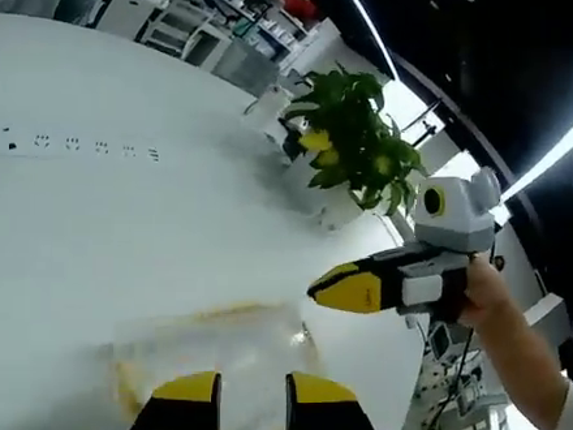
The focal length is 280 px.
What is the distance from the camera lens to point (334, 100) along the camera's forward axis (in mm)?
513

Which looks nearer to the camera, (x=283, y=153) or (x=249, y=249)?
(x=249, y=249)

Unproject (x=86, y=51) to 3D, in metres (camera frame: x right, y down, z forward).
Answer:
(-0.430, -0.394, 0.419)

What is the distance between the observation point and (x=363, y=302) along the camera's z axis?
0.168 metres

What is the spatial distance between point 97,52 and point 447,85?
5527mm

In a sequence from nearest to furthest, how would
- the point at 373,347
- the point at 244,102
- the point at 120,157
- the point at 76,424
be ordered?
the point at 76,424, the point at 120,157, the point at 373,347, the point at 244,102

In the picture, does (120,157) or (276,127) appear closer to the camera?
(120,157)

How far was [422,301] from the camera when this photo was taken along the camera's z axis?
6.48 inches

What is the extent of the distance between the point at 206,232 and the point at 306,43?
661.7 cm

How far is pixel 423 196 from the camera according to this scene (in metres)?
0.221

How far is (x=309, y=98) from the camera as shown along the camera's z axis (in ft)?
1.873

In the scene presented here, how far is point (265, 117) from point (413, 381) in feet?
2.780

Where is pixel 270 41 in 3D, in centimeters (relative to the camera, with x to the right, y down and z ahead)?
(-23.0, -375.5, 507.2)

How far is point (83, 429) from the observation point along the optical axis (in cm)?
10.6

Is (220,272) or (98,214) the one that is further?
(220,272)

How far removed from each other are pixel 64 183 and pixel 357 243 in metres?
0.770

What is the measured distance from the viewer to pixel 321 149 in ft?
1.671

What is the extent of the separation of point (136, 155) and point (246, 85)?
217.9 cm

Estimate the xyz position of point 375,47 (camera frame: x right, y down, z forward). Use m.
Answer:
(2.122, -3.843, 5.225)

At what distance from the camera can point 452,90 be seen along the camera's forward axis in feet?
13.492

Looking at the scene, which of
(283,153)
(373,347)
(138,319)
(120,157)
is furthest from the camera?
(283,153)

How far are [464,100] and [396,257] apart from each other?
5.359 m

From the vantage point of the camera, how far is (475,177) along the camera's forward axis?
188mm
